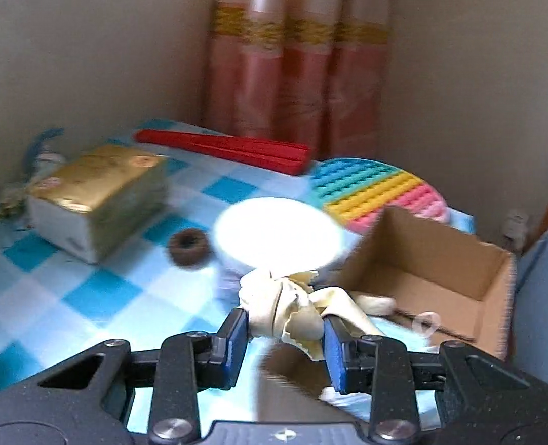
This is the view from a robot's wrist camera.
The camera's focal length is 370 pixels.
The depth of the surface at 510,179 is 103.8 centimeters.
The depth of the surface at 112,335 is 27.2 centimeters.
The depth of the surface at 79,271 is 32.5 centimeters.
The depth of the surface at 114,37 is 49.4 centimeters.
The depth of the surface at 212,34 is 69.9 centimeters.
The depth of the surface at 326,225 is 30.8 centimeters.
